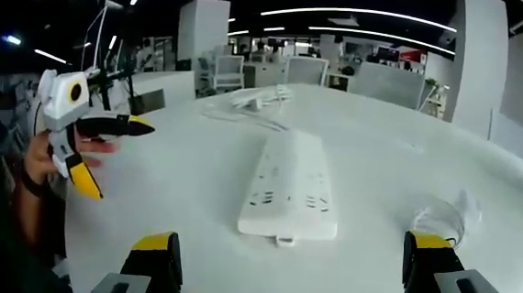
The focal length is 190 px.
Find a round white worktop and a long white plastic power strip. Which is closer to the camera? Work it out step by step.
Round white worktop: at (183, 236), depth ≈ 15.6 cm
Long white plastic power strip: at (286, 185), depth ≈ 19.4 cm
Comparison: 15.6 < 19.4
Answer: round white worktop
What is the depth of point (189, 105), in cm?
58.7
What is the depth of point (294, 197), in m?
0.179
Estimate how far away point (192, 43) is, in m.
3.605
